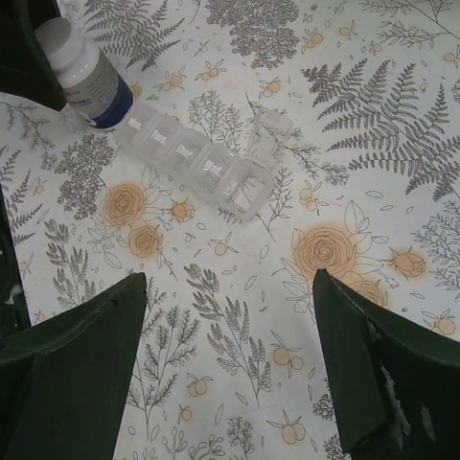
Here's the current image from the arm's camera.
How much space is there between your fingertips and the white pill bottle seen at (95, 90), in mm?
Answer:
Something like 232mm.
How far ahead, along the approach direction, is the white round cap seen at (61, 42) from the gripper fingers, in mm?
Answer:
203mm ahead.
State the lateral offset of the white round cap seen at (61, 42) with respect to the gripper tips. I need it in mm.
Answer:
Just about 126mm left.
